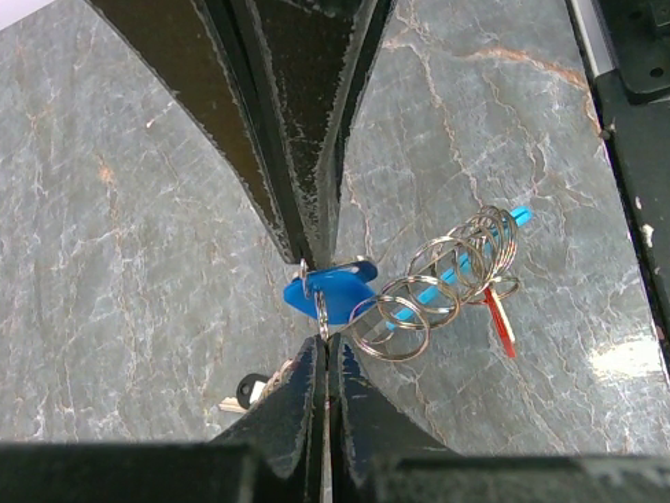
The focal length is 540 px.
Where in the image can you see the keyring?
(438, 281)

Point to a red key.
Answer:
(500,322)

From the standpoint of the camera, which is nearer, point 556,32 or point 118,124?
point 556,32

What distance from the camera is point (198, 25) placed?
0.076 metres

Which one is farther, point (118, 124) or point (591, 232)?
point (118, 124)

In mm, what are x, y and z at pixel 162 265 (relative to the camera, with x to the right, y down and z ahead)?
(-125, 11, 390)

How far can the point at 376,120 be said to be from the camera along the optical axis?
355mm

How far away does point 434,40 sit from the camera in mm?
360

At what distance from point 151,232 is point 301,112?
34.6 cm

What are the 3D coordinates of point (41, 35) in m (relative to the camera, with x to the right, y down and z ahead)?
(-0.322, -0.237, 0.600)

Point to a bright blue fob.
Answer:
(515, 212)

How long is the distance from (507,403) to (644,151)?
145 millimetres

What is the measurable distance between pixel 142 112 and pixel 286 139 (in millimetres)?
418

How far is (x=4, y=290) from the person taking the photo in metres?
0.460

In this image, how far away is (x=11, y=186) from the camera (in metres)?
0.515

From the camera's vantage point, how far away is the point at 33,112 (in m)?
0.548

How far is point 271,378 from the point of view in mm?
317

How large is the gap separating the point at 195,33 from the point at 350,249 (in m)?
0.253

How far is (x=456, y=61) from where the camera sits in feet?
1.138

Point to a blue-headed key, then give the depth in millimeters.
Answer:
(331, 287), 131 millimeters

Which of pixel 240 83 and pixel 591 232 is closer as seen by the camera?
pixel 240 83
